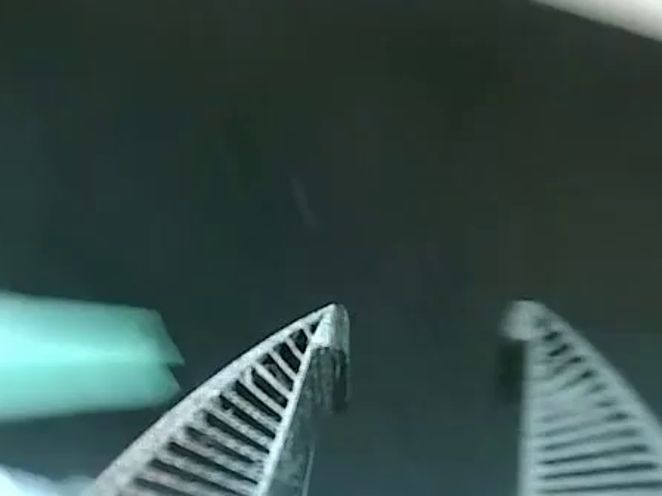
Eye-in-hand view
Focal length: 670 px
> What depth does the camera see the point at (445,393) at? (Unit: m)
Close to 0.319 m.
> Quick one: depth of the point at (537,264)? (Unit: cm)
Depth: 36.0 cm.
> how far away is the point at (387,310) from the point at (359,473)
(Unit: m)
The distance is about 0.084 m.
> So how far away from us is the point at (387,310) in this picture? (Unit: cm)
35.2 cm, roughly.
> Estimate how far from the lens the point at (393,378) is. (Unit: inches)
It's 12.9 in away.
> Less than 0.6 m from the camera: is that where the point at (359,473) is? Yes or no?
yes
